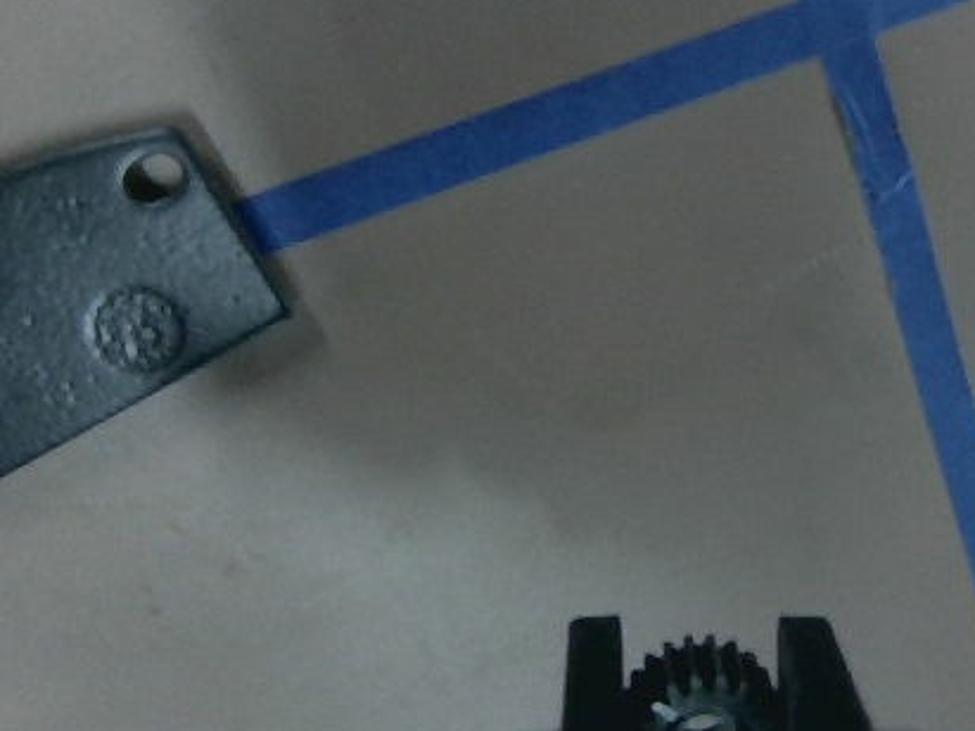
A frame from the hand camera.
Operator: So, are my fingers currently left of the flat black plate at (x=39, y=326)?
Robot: No
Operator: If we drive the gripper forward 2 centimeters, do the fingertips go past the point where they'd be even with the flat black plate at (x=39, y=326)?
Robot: Yes
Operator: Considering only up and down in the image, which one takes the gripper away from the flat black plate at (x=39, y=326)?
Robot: down
